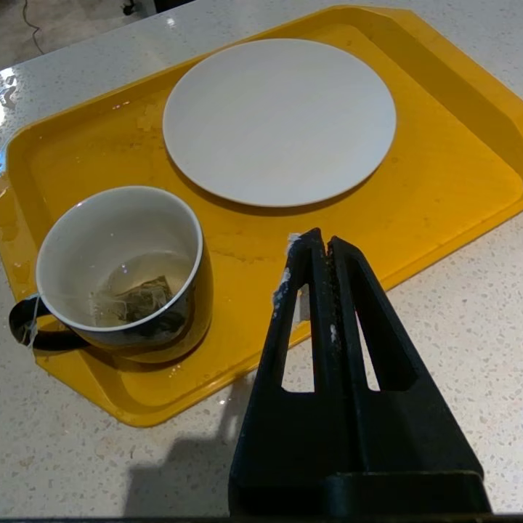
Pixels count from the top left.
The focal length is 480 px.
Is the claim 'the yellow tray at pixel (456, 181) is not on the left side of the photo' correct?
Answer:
yes
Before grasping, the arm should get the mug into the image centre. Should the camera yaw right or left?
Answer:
left
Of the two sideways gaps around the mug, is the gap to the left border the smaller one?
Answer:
yes
